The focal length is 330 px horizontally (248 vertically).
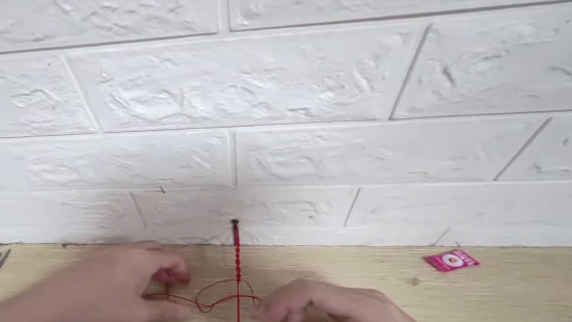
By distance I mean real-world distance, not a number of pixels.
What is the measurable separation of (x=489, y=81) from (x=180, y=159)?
0.203 m

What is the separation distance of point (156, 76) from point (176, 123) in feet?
0.146

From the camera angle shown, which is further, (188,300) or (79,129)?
(188,300)

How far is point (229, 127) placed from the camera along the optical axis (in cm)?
23.6

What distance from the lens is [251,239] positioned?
350mm

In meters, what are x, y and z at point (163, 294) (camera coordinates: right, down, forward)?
(-0.114, 0.169, 0.282)

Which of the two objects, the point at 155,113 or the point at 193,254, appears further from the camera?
the point at 193,254

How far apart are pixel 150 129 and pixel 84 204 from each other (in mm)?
139

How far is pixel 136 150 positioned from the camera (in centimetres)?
23.6

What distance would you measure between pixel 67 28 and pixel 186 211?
0.691 feet

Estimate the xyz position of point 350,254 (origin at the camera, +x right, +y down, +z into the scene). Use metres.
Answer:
(0.065, 0.129, 0.360)

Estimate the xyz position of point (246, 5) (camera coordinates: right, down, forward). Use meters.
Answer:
(-0.022, -0.105, 0.181)

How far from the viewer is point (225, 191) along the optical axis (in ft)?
0.931

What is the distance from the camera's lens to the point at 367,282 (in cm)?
33.4

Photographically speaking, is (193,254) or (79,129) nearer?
(79,129)

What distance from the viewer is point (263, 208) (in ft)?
1.011

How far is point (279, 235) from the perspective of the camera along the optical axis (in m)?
0.347

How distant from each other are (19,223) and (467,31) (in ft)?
1.380

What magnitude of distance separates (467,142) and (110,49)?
9.91 inches

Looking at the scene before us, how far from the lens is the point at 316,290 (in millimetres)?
217

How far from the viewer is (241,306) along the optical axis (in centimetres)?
27.6
